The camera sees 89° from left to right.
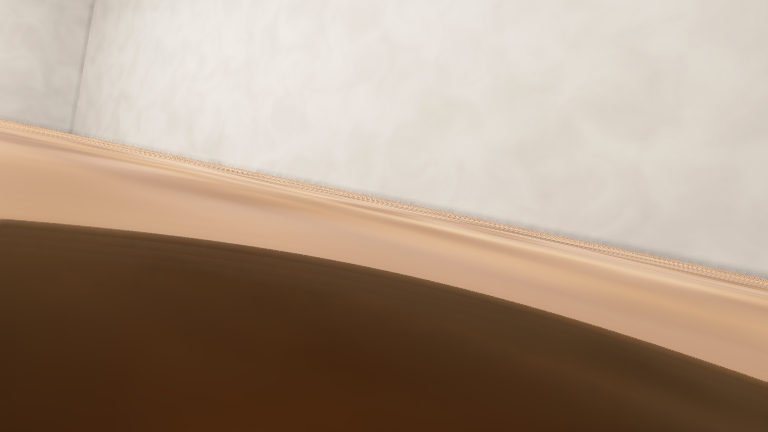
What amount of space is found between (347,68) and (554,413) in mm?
3090

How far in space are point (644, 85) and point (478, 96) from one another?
0.847 m

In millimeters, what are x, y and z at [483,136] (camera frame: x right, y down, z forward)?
(598, -478, 2342)

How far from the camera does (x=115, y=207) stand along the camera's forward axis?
0.022m

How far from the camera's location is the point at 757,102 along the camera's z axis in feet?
5.550

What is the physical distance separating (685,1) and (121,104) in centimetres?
565.9

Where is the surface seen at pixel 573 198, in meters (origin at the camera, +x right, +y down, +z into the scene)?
(0.999, -0.092, 2.053)

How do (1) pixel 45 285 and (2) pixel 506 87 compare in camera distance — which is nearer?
(1) pixel 45 285

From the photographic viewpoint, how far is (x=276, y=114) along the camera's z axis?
10.975 ft

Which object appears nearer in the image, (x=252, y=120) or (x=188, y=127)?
(x=252, y=120)

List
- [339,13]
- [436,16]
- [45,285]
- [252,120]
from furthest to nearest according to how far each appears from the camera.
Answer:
[252,120] → [339,13] → [436,16] → [45,285]

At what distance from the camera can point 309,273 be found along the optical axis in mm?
236

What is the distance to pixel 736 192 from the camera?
1707mm

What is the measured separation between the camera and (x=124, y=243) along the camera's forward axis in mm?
216

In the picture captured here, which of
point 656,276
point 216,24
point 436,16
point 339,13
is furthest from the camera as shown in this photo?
point 216,24

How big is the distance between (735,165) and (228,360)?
227.6 centimetres

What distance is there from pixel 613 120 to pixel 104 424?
232.3cm

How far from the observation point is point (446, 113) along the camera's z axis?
248.4cm

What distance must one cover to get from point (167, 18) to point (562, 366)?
18.068 feet

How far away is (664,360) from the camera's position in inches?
8.10

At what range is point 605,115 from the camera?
2.002 meters

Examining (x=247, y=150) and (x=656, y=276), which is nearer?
(x=656, y=276)

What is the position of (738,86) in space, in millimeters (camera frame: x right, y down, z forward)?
(1574, -575, 1729)
